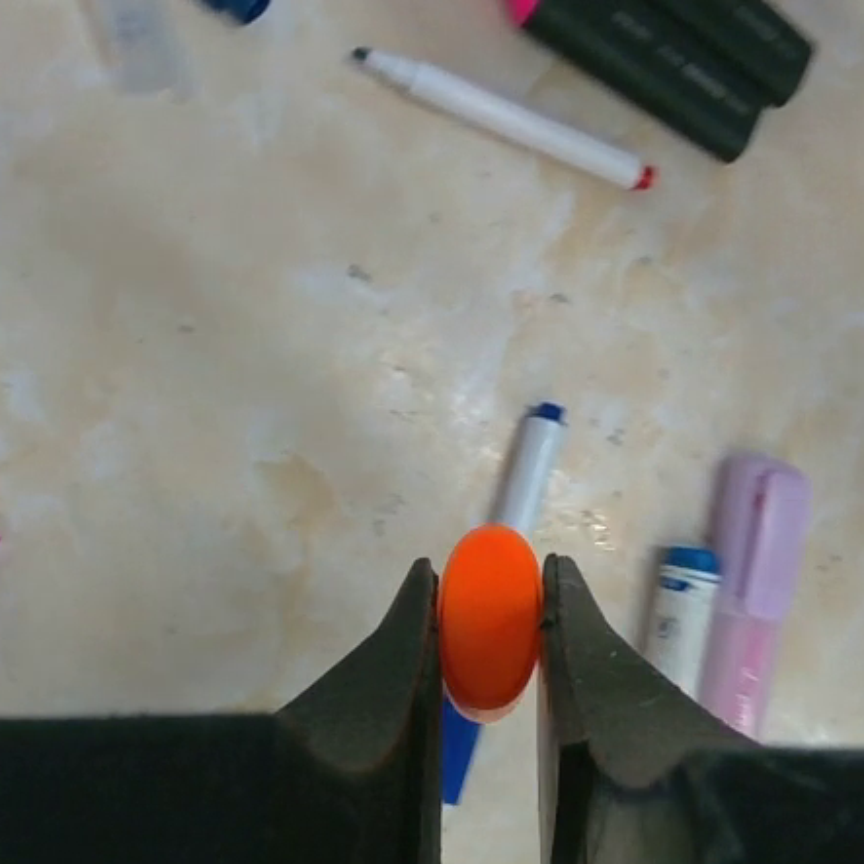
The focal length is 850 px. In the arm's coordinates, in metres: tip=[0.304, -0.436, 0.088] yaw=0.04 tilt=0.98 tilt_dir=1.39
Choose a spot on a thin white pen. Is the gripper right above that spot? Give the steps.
Thin white pen: at (408, 77)
Spot straight below the gripper: (411, 563)
Offset right in the picture ≈ -0.005 m
Offset up in the picture ≈ 0.124 m
Picture right, in the arm's axes = (cos(yaw), sin(yaw)) = (cos(0.04), sin(0.04)) = (0.999, 0.040)
Picture up, in the arm's axes = (-sin(yaw), cos(yaw)) = (-0.040, 0.999)
Move = offset right × picture right + offset up × picture up = -0.005 × (0.999, 0.040) + 0.124 × (-0.040, 0.999) = (-0.010, 0.124) m
New position = tip + move = (0.304, -0.436) + (-0.010, 0.124) = (0.294, -0.312) m
Length of the move = √((-0.010)² + 0.124²) = 0.124 m
Lined up (within 0.02 m)? 0.124 ≥ 0.02, so no
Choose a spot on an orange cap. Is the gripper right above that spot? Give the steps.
Orange cap: at (494, 580)
Spot straight below the gripper: (411, 563)
Offset right in the picture ≈ -0.010 m (as if seen from straight overhead; perspective puts the point's pixel right of the landing spot)
Offset up in the picture ≈ 0.001 m
Picture right, in the arm's axes = (cos(yaw), sin(yaw)) = (cos(0.04), sin(0.04)) = (0.999, 0.040)
Picture up, in the arm's axes = (-sin(yaw), cos(yaw)) = (-0.040, 0.999)
Move = offset right × picture right + offset up × picture up = -0.010 × (0.999, 0.040) + 0.001 × (-0.040, 0.999) = (-0.010, 0.001) m
New position = tip + move = (0.304, -0.436) + (-0.010, 0.001) = (0.294, -0.435) m
Length of the move = √((-0.010)² + 0.001²) = 0.010 m
Lined up (within 0.02 m)? 0.010 < 0.02, so yes
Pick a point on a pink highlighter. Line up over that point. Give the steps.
Pink highlighter: at (763, 502)
Spot straight below the gripper: (411, 563)
Offset right in the picture ≈ 0.096 m
Offset up in the picture ≈ 0.016 m
Picture right, in the arm's axes = (cos(yaw), sin(yaw)) = (cos(0.04), sin(0.04)) = (0.999, 0.040)
Picture up, in the arm's axes = (-sin(yaw), cos(yaw)) = (-0.040, 0.999)
Move = offset right × picture right + offset up × picture up = 0.096 × (0.999, 0.040) + 0.016 × (-0.040, 0.999) = (0.095, 0.020) m
New position = tip + move = (0.304, -0.436) + (0.095, 0.020) = (0.399, -0.416) m
Length of the move = √(0.095² + 0.020²) = 0.097 m
Lined up before moving (within 0.02 m)? 0.097 ≥ 0.02, so no
